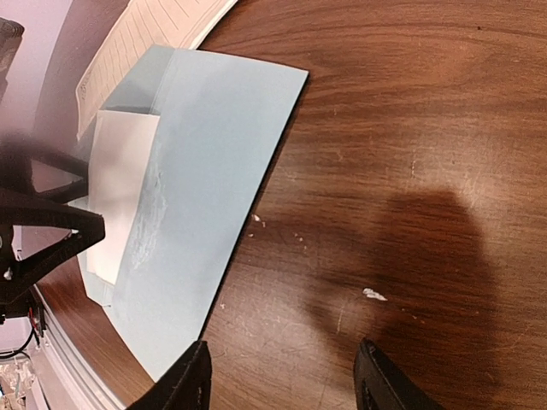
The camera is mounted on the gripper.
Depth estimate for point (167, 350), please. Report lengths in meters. roughly 0.163 m
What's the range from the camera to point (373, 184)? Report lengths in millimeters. roughly 105 mm
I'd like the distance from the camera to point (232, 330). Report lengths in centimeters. roughly 13.6 cm
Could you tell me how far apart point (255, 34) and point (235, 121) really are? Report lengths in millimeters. roughly 52 mm
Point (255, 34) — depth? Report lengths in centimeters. roughly 14.0 cm
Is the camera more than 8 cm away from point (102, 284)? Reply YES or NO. YES
